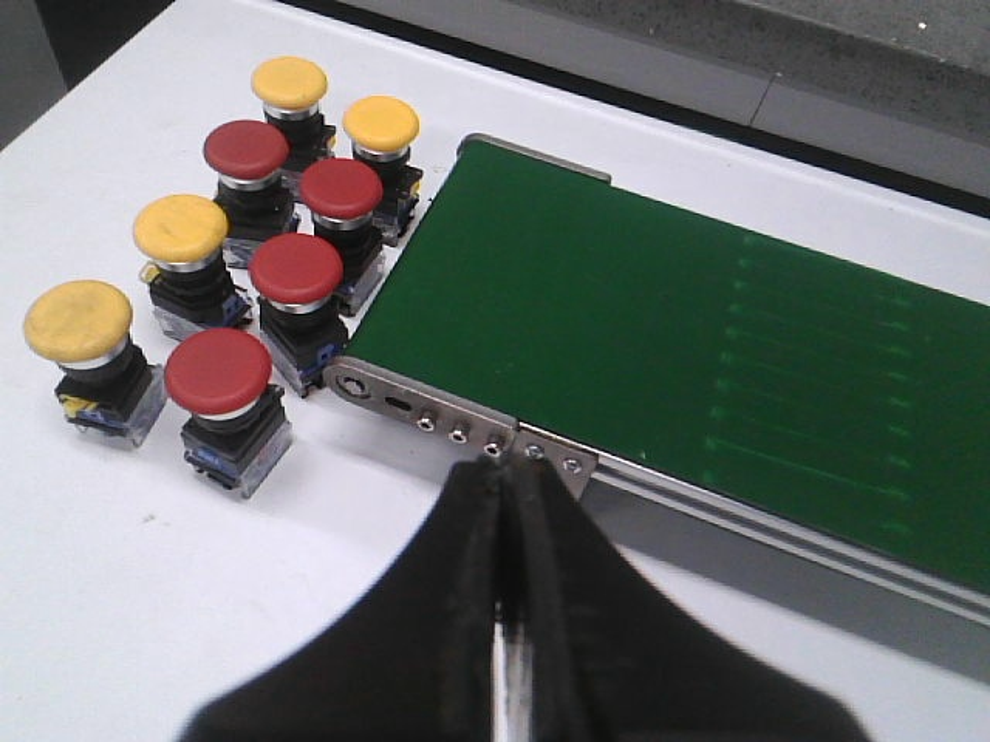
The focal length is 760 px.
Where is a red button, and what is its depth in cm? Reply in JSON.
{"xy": [218, 370], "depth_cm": 28.5}
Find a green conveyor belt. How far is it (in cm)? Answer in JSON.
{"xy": [798, 382], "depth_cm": 33.0}
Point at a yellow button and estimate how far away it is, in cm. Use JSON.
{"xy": [78, 320], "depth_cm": 29.2}
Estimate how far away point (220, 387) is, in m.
0.281
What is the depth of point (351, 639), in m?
0.069
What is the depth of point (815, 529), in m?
0.289
